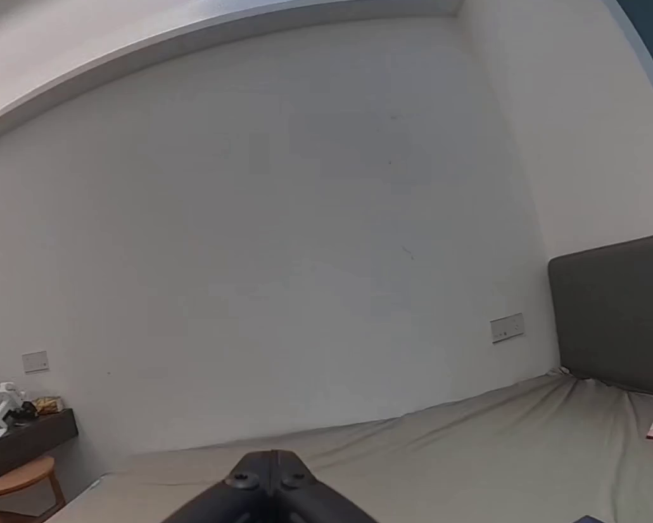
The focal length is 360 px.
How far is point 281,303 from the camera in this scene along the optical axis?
1.412 meters

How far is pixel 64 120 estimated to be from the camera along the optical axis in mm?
1472

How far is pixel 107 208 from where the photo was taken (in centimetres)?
142.3

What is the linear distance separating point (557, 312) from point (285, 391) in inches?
48.64

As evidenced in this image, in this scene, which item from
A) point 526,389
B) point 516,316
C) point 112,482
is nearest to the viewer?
point 112,482

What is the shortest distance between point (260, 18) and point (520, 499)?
2.014 m

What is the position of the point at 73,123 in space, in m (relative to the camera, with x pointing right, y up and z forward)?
(-1.267, 0.762, 1.471)

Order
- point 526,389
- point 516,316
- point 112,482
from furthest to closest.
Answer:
point 516,316 > point 526,389 > point 112,482

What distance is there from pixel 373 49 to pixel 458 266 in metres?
1.101

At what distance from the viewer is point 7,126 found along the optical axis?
1.408 m

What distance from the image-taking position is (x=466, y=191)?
1.519 metres

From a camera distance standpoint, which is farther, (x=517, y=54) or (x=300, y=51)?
(x=300, y=51)

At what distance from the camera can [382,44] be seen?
5.253 feet

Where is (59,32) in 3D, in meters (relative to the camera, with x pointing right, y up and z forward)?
(-1.451, 1.401, 1.420)

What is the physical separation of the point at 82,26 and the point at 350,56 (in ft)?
4.882

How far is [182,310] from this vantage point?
54.53 inches

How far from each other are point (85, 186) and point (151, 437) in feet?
4.007

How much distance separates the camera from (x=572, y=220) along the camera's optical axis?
4.265 ft

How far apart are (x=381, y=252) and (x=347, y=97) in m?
0.722

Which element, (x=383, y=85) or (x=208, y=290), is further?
(x=383, y=85)

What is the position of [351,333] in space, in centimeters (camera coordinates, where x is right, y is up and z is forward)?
(10.2, -28.4, 141.1)

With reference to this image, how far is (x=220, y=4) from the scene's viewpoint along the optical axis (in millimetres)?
1483
